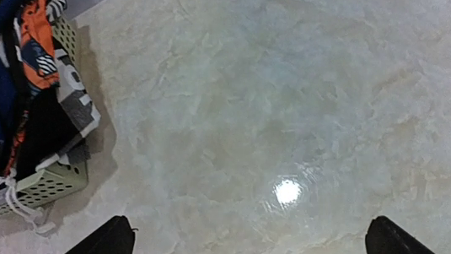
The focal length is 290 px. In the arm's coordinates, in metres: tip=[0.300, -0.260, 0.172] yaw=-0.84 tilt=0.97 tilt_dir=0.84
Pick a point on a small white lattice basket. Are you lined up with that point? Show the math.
Small white lattice basket: at (50, 182)
Where the gripper would land if it went straight down: (279, 239)
Gap right in the image ≈ -0.238 m
Gap up in the image ≈ 0.036 m
Image right, in the arm's axes = (cos(yaw), sin(yaw)) = (cos(-0.84), sin(-0.84)) = (0.667, -0.745)
Image up, in the arm's axes = (-sin(yaw), cos(yaw)) = (0.745, 0.667)
Move = gap right × image right + gap up × image up = -0.238 × (0.667, -0.745) + 0.036 × (0.745, 0.667) = (-0.132, 0.201) m
Goal = tip + move = (0.300, -0.260) + (-0.132, 0.201) = (0.168, -0.059) m
Length of the move = √((-0.132)² + 0.201²) = 0.240 m
Lined up (within 0.02 m)? 0.240 ≥ 0.02, so no
